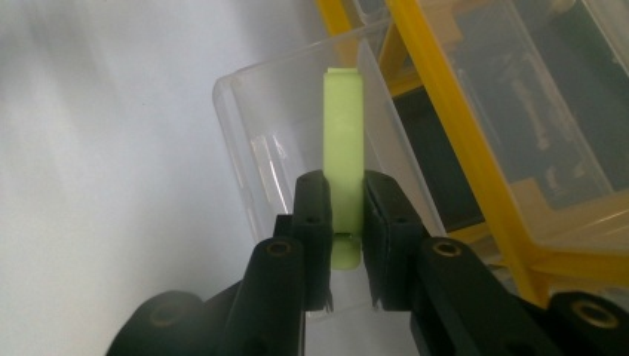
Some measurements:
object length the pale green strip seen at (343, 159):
6 centimeters
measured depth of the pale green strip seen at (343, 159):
9 centimeters
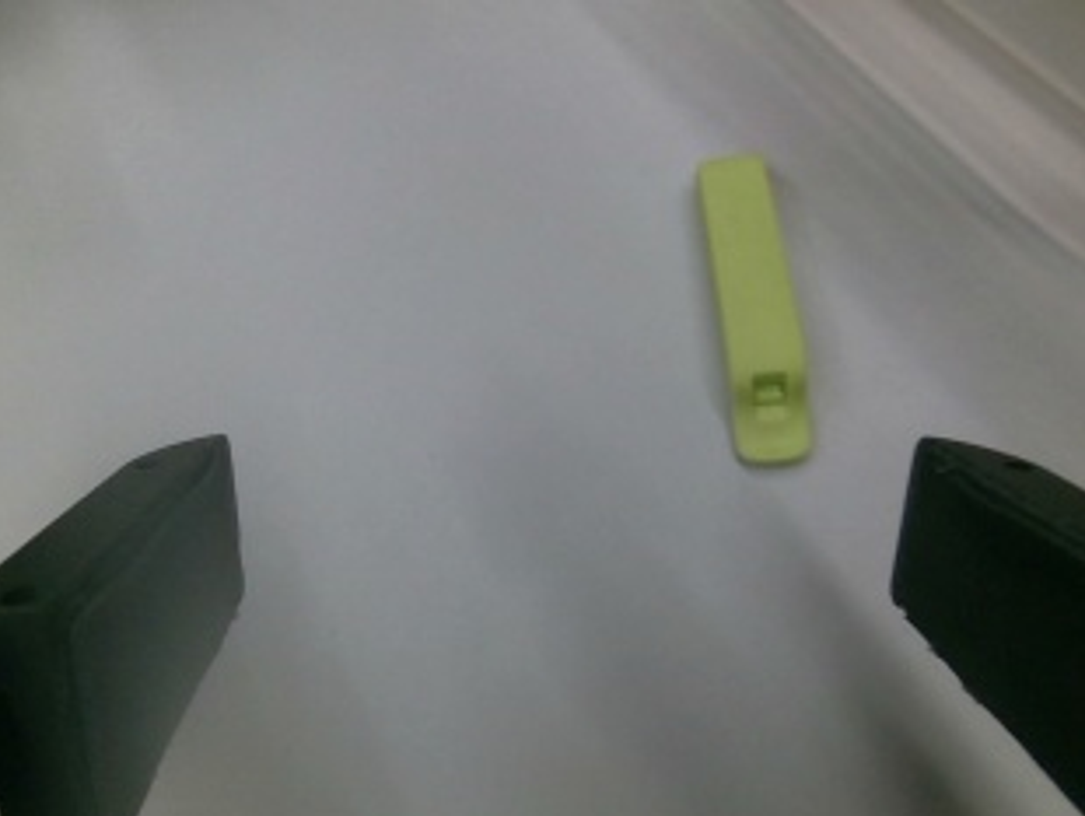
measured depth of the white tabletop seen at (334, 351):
17 centimeters
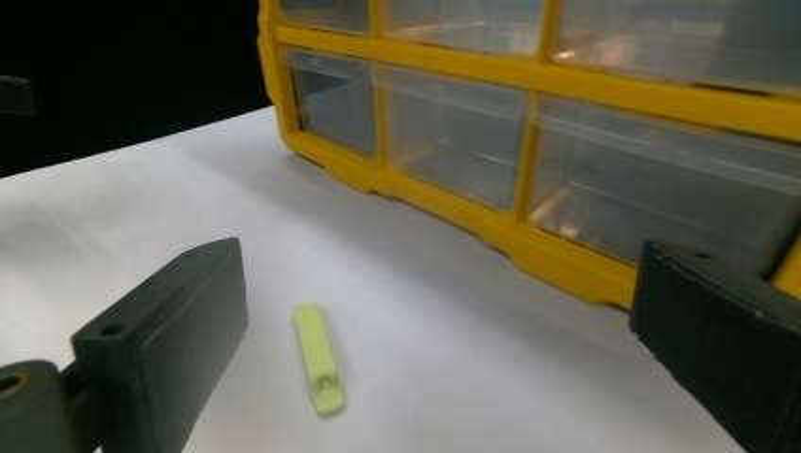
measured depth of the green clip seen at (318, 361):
19 centimeters
